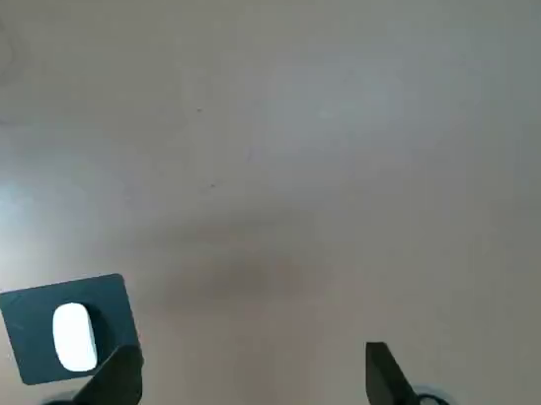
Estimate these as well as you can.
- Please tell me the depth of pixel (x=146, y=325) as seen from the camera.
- ~24.2 in
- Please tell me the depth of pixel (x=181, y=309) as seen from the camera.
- ~24.0 in
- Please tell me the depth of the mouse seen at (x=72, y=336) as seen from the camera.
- ~23.2 in
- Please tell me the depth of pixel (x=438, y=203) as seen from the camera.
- ~22.5 in
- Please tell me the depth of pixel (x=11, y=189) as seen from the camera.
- ~23.3 in
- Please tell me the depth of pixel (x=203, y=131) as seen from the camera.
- ~22.5 in
